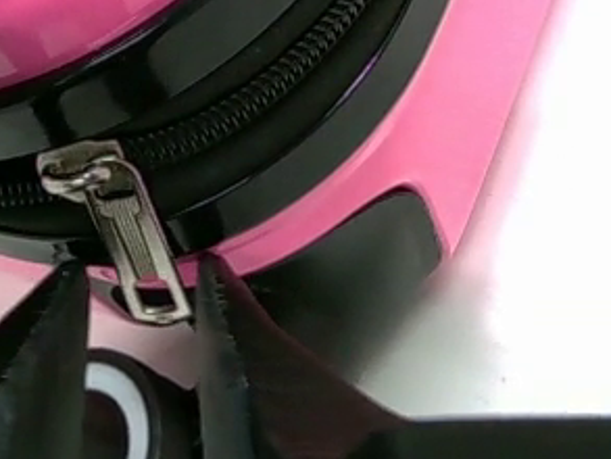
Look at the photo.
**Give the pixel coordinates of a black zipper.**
column 334, row 36

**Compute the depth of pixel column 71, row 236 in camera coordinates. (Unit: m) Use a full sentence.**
The range from the camera to pixel column 71, row 236 is 0.132 m.

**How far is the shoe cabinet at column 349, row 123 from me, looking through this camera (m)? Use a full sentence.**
This photo doesn't show any shoe cabinet.

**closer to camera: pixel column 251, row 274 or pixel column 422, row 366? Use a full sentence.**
In the depth comparison of pixel column 251, row 274 and pixel column 422, row 366, the closer one is pixel column 251, row 274.

